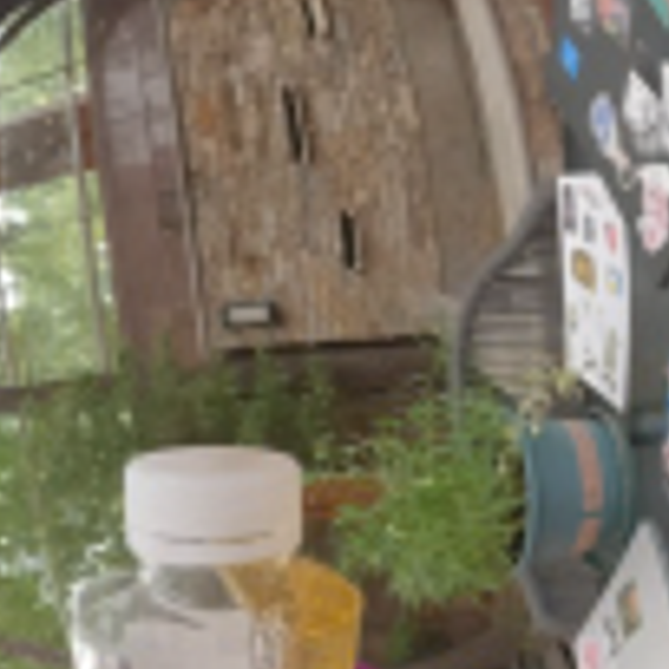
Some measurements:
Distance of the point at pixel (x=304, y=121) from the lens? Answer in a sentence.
From where the picture was taken, the point at pixel (x=304, y=121) is about 3.19 metres away.
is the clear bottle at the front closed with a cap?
yes, it's capped
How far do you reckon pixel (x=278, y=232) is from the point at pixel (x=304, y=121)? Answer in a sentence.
The straight-line distance between pixel (x=278, y=232) and the point at pixel (x=304, y=121) is 0.69 metres.
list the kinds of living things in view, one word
plants
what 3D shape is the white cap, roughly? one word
cylinder
